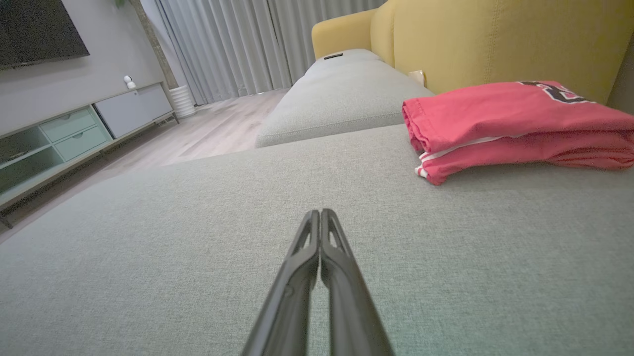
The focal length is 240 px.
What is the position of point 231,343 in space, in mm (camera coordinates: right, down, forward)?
(-61, 103, 170)

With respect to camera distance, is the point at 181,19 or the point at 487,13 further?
the point at 181,19

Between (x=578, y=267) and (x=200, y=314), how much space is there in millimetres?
277

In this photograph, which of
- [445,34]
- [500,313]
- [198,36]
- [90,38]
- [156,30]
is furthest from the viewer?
[198,36]

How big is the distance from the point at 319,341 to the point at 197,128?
2805 millimetres

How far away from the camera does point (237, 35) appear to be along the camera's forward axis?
3.362 metres

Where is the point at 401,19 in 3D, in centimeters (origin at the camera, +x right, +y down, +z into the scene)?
(41.1, -86.9, 116.1)

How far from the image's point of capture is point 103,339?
0.632ft

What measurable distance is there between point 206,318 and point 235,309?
0.92 inches

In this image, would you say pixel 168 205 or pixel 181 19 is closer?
pixel 168 205

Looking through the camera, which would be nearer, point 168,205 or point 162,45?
point 168,205

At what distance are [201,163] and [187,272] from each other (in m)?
0.289

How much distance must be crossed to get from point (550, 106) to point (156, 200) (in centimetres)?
49.3

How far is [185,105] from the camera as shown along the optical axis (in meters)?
3.173

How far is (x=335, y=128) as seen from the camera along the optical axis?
2.174 ft

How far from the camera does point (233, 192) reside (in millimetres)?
323

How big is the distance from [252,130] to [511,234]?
2029mm

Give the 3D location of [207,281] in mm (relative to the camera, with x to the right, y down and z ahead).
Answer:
(-96, 74, 213)

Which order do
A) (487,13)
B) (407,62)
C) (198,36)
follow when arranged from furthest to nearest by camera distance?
(198,36)
(407,62)
(487,13)

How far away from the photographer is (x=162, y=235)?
279 mm

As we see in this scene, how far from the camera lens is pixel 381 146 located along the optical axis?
1.169 ft

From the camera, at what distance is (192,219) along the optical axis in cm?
29.0

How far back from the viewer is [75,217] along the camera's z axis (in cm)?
38.7
